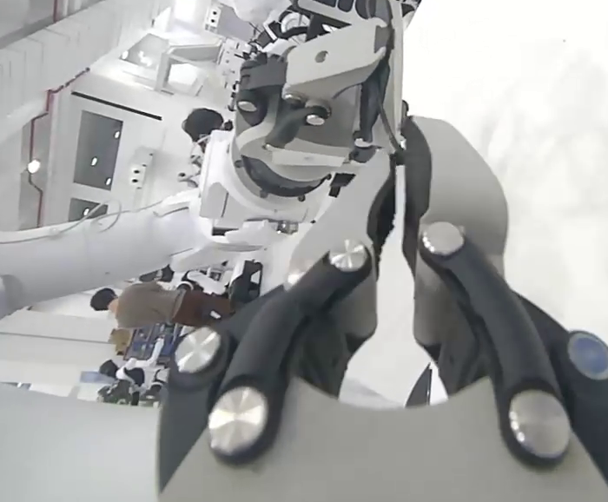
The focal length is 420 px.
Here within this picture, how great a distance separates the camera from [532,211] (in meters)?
0.227

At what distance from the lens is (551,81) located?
0.222 m

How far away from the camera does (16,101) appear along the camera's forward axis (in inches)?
184.27

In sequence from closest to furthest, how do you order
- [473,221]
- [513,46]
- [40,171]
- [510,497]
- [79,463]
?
[510,497]
[473,221]
[513,46]
[79,463]
[40,171]

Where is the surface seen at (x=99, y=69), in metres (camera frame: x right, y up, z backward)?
(-2.668, 2.489, -5.568)

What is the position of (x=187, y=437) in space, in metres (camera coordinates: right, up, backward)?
(-0.017, -0.028, -0.079)

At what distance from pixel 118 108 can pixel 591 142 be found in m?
6.336

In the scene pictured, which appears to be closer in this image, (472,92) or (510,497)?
(510,497)

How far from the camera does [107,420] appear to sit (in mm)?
440

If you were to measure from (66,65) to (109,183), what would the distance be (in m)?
1.619

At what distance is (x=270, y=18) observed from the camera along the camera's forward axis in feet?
4.771

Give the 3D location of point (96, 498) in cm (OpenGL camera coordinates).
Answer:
(-13.8, -16.7, -37.5)

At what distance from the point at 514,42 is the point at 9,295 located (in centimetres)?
60.5

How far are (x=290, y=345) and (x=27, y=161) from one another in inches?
260.27

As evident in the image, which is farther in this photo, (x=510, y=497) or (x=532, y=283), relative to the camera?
(x=532, y=283)

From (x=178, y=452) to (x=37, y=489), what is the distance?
0.353 meters

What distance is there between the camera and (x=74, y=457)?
396mm

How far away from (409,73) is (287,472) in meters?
0.490

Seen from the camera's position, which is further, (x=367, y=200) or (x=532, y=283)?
(x=532, y=283)

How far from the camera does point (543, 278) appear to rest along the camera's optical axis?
212 millimetres

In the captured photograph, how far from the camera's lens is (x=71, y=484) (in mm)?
379

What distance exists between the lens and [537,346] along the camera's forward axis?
0.063 m

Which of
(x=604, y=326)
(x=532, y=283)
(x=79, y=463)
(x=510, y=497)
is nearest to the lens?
(x=510, y=497)
